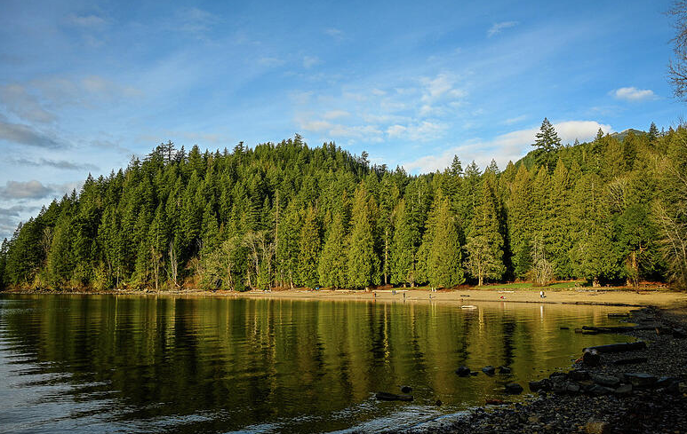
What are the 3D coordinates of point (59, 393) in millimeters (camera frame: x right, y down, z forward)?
(-10226, 6396, 15109)

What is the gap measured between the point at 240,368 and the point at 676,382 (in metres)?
16.1

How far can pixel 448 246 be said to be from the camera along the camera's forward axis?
78294 millimetres

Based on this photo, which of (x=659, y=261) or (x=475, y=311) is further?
(x=659, y=261)

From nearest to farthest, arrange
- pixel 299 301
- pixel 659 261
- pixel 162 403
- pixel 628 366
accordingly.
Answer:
pixel 162 403, pixel 628 366, pixel 659 261, pixel 299 301

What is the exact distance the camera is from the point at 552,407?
11671mm

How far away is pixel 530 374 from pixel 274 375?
409 inches

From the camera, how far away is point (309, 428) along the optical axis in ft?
37.1

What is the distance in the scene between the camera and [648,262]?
56.6 metres

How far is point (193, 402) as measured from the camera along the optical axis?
45.2 feet

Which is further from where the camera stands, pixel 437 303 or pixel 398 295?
pixel 398 295

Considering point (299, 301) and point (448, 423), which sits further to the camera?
point (299, 301)

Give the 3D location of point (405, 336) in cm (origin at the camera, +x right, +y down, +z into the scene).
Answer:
(416, 803, 2772)

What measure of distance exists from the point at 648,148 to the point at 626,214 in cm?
2952

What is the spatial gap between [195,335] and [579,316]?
32.6 metres

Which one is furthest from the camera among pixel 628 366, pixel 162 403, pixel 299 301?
pixel 299 301

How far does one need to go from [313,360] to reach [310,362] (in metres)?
0.40

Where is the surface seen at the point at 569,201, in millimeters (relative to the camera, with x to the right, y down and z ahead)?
(39154, -2559, 72239)

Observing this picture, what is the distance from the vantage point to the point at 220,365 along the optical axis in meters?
19.7

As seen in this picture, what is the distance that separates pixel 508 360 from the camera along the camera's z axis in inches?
760

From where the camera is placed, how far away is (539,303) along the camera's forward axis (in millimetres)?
53361

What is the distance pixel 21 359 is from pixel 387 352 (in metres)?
19.1

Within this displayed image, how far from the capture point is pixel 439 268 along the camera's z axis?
77334mm
